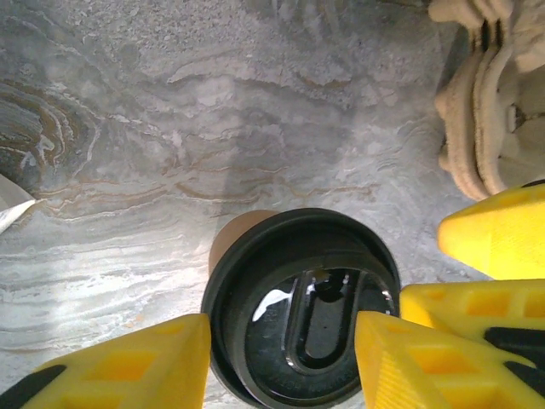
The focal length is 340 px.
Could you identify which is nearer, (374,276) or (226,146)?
(374,276)

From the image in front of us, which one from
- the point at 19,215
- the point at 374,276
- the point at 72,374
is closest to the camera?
the point at 72,374

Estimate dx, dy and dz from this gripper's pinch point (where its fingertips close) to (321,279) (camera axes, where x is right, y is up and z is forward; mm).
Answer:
(15, 8, 29)

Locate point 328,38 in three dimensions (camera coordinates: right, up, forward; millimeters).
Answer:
(34, 110, 220)

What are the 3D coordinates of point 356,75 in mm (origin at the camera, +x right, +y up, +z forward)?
(55, 90, 230)

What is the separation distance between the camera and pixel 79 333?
200 millimetres

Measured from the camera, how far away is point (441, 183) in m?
0.268

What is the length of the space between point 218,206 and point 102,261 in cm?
7.6

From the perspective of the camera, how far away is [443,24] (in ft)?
0.806

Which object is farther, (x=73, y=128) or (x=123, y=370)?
(x=73, y=128)

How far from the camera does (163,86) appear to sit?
194mm

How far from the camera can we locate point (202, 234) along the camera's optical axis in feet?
0.701

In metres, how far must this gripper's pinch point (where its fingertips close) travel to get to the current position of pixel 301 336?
0.035

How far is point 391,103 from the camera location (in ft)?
0.795

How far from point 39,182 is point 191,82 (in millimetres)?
101

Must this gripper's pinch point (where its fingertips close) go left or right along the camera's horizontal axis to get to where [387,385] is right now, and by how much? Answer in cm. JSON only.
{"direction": "right", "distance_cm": 2.2}

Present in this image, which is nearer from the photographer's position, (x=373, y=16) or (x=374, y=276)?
(x=374, y=276)

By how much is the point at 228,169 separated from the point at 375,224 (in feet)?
0.392

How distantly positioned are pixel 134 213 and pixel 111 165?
0.030 meters

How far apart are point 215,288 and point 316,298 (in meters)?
0.038

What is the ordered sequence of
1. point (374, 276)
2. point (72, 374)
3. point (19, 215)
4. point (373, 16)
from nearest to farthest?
point (72, 374) < point (374, 276) < point (19, 215) < point (373, 16)

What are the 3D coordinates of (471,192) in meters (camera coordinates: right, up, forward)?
(0.130, 0.008, 0.221)

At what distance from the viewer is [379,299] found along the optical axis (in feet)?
0.433

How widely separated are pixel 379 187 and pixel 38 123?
0.718 feet

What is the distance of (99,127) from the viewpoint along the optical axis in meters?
0.186

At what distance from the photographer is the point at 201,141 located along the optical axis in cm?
20.5

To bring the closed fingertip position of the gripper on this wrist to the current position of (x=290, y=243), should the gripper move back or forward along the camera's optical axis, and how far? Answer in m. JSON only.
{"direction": "forward", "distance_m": 0.034}
